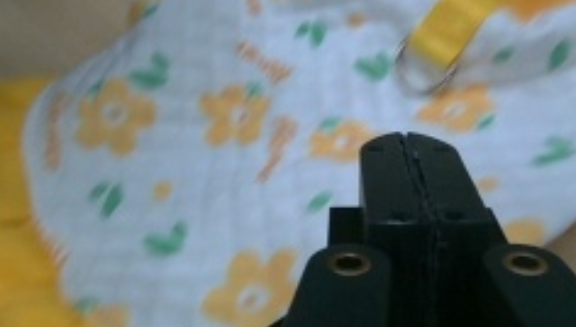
How far is point <262, 206> located from point <54, 291>? Report lengths in centimeters. Format: JSON -> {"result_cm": 6.6}
Camera distance of point <262, 206>? Report lengths in centimeters. Format: JSON -> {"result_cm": 17.7}
Which one is closer to the lens, point <352, 130> or point <81, 25>, in this image? Format: JSON -> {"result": "point <352, 130>"}
Depth to point <472, 10>, please. Report lengths in centimeters. Format: JSON -> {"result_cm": 19.0}
What's the depth of point <54, 291> in this frame? Report lengths in centimeters. Format: JSON -> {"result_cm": 17.1}
